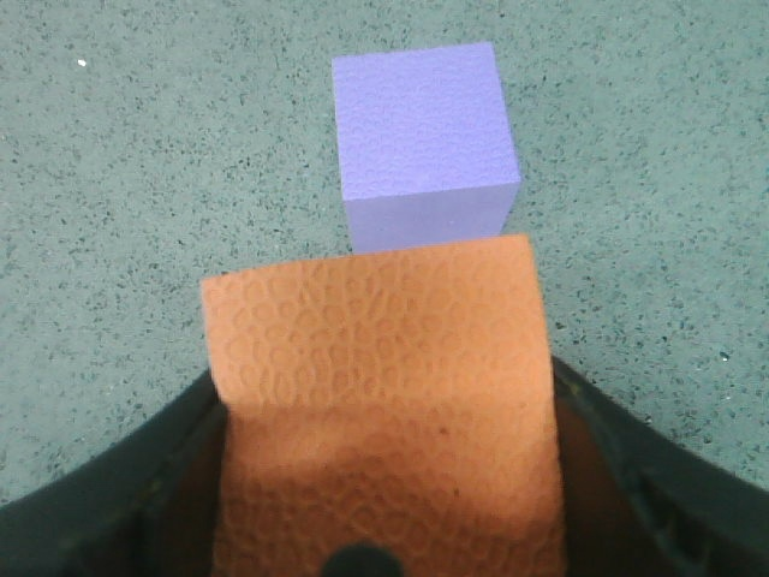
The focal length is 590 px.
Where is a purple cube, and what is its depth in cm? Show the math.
Position in the image: (428, 162)
Edge pixels: (338, 156), (511, 138)
Apparent size = √((511 - 338)² + (156 - 138)²) = 174 px
Actual size ≈ 5.9 cm
Distance from the camera = focal length × actual size / apparent size = 590 × 5.9 / 174 = 20.0 cm
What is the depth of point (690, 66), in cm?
28.4
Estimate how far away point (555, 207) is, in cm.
25.8
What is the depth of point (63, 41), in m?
0.303
